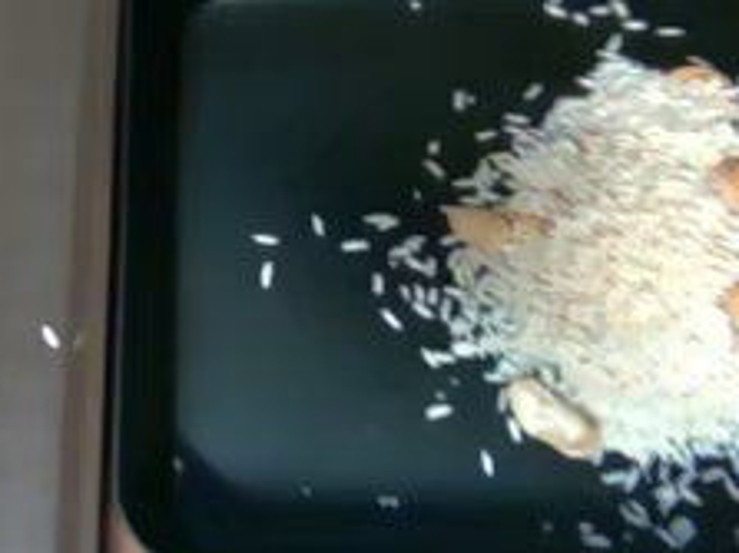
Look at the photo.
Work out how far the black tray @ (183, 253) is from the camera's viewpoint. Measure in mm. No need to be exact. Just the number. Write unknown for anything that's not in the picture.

319

